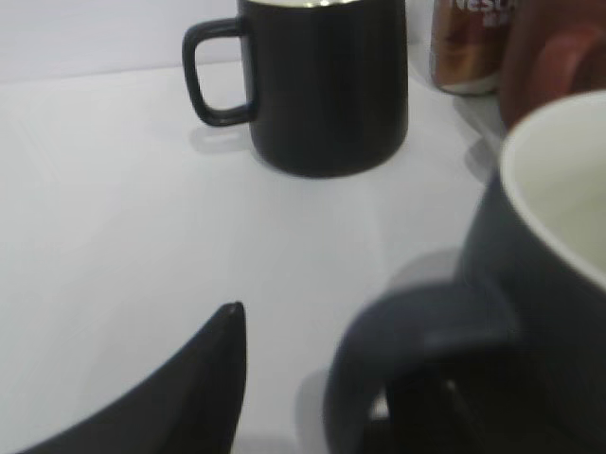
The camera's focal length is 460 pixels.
If depth keying removed only the more distant of the brown mug at (554, 61) and the bottle at (470, 32), would the bottle at (470, 32) disappear from the picture?
(A) yes
(B) no
-> (A) yes
If a photographer sorted just the brown mug at (554, 61) and the bottle at (470, 32) into near and far layers, would the brown mug at (554, 61) go in the background or the foreground?
(A) the background
(B) the foreground
-> (B) the foreground
